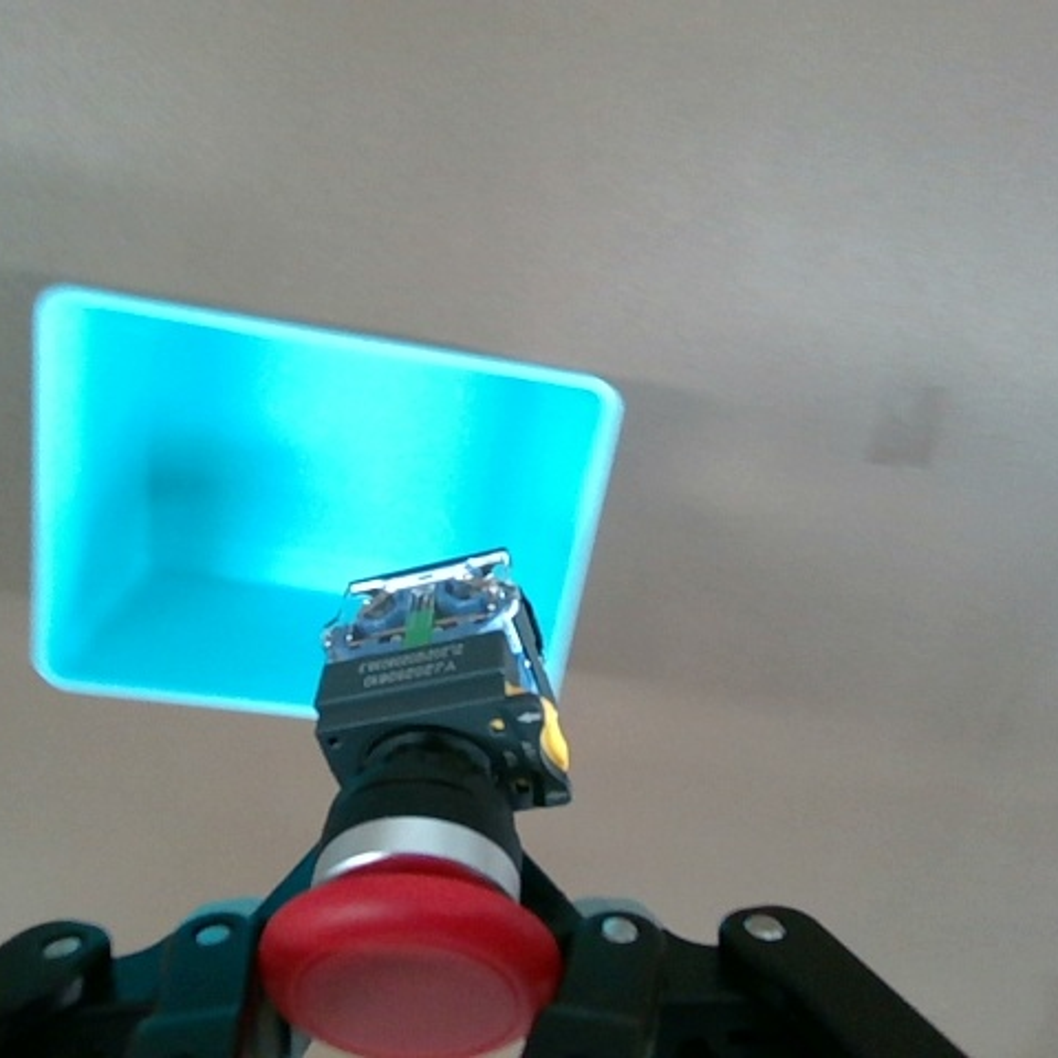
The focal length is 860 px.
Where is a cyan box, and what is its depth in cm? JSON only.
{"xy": [236, 463], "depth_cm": 28.7}
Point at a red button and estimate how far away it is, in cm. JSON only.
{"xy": [397, 959], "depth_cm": 9.8}
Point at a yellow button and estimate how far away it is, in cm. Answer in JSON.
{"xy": [554, 748], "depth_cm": 13.7}
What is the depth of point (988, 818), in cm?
36.3
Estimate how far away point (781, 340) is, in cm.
28.7
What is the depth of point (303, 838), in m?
0.34
